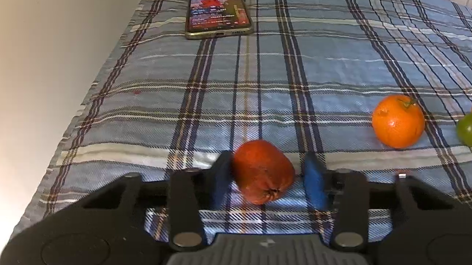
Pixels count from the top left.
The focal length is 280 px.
Vertical direction of the phone from the plaid cloth at column 168, row 101 in the frame: up
In the frame, the wrinkled reddish-orange fruit at column 264, row 172 relative to the plaid cloth at column 168, row 101 is on the right.
The wrinkled reddish-orange fruit at column 264, row 172 is the target; the vertical direction the phone needs to travel in the image is down.
versus the wrinkled reddish-orange fruit at column 264, row 172, the plaid cloth at column 168, row 101 in camera depth: farther
With the phone as reference, camera depth of the plaid cloth at column 168, row 101: closer.
